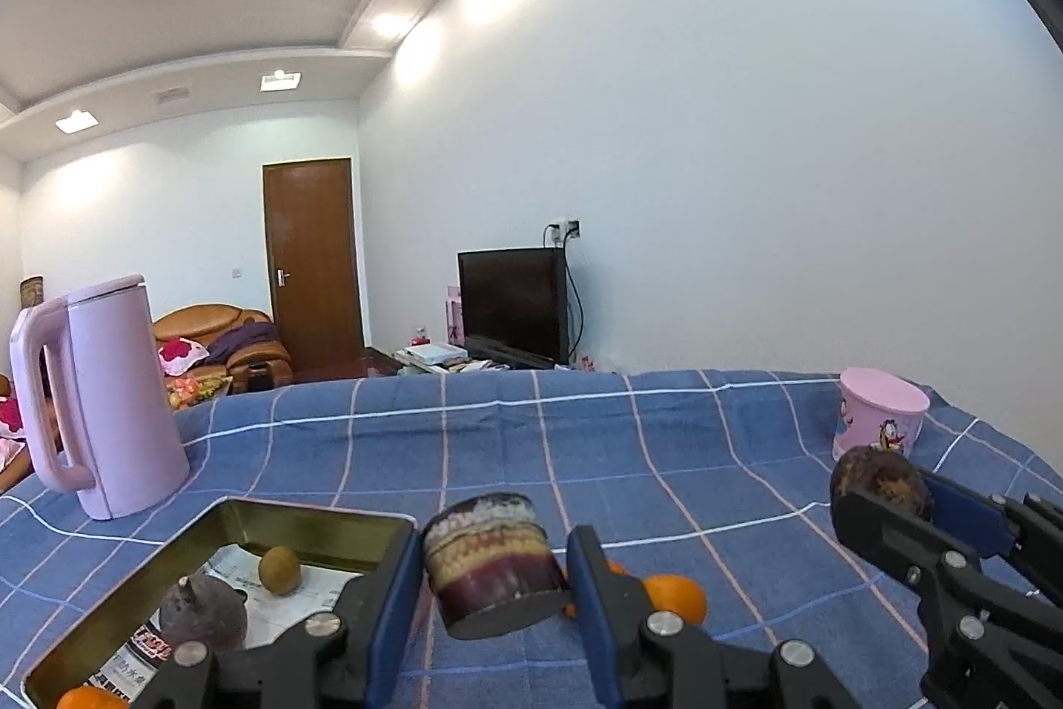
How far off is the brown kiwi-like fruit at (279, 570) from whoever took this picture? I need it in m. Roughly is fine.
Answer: 0.23 m.
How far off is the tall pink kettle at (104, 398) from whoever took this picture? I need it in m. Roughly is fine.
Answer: 0.29 m.
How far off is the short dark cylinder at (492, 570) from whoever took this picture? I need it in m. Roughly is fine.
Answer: 0.10 m.
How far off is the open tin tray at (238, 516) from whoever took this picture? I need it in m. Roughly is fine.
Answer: 0.27 m.
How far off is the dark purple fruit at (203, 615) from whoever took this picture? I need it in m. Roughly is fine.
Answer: 0.17 m.
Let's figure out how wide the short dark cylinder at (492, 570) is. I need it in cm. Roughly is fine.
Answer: 3 cm.
